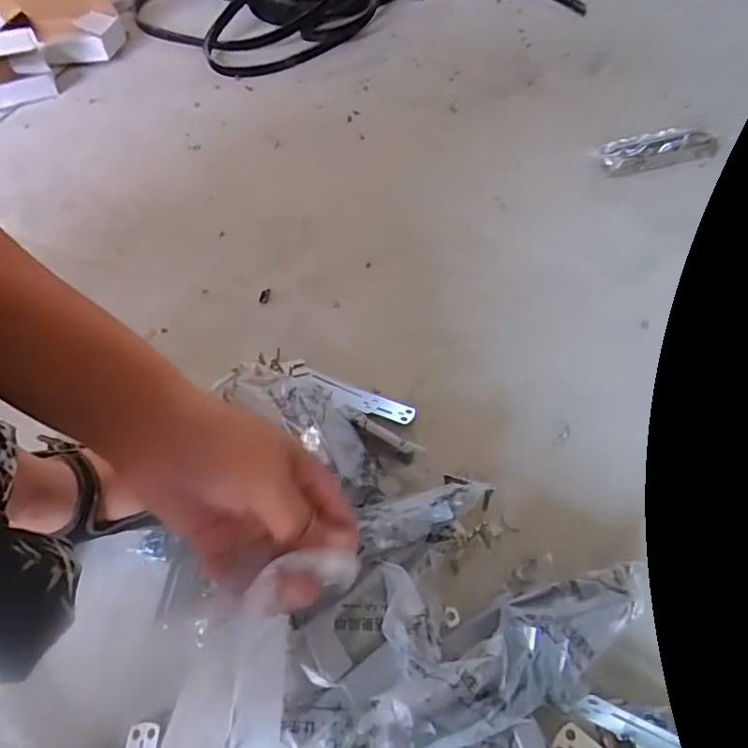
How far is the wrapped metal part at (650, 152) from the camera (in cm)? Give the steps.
Opposite edges: (599, 162), (718, 139)
True size ≈ 16.0 cm
Size in the image = sqrt((718 - 599)^2 + (162 - 139)^2) = 121 px
Focal length ≈ 560 px
Depth = focal length * true size / size in the image = 560 * 16.0 / 121 = 74.0 cm
